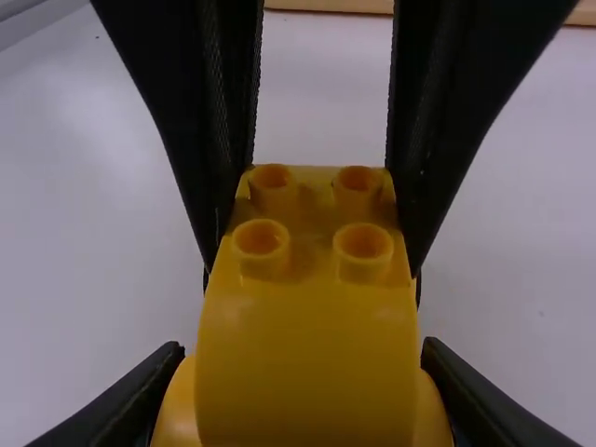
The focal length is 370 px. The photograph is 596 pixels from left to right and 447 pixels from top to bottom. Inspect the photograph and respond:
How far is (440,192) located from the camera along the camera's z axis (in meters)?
0.058

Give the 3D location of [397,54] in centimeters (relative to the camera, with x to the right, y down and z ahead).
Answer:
(2.1, -3.6, 7.6)

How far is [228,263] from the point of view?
6.0 cm

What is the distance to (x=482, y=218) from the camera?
15.0 centimetres

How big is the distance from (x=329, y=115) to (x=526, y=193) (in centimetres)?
10.7

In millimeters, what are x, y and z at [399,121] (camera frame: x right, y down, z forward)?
(21, -22, 77)

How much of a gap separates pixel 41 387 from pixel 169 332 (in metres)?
0.036

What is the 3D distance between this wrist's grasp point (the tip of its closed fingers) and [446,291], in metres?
0.059

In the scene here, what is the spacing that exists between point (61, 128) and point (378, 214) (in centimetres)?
20.0

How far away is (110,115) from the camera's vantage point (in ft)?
0.674

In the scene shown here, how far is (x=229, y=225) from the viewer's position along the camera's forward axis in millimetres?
66

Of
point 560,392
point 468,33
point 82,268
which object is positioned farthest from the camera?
point 82,268

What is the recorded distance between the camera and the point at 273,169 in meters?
0.071

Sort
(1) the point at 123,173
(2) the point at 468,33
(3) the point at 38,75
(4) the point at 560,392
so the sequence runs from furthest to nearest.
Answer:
(3) the point at 38,75
(1) the point at 123,173
(4) the point at 560,392
(2) the point at 468,33

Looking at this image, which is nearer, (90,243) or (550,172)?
(90,243)

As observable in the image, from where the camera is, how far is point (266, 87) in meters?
0.230

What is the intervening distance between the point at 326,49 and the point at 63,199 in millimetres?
210

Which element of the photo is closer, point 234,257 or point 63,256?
point 234,257

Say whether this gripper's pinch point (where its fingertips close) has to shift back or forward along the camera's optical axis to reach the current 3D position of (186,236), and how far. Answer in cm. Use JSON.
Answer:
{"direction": "forward", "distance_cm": 4.7}

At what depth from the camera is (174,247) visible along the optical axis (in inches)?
5.43

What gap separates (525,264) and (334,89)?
0.152 metres

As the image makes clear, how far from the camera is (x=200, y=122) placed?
52 millimetres

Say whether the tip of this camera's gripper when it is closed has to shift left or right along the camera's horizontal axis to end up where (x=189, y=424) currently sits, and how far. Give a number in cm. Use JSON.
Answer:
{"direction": "left", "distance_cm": 1.8}

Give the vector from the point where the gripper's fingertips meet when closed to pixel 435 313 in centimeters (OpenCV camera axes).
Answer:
(4.4, -0.7, 2.4)

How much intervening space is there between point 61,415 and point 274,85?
0.662 ft

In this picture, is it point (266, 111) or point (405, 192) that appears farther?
point (266, 111)

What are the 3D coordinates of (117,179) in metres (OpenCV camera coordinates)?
(-0.083, -0.022, 0.166)
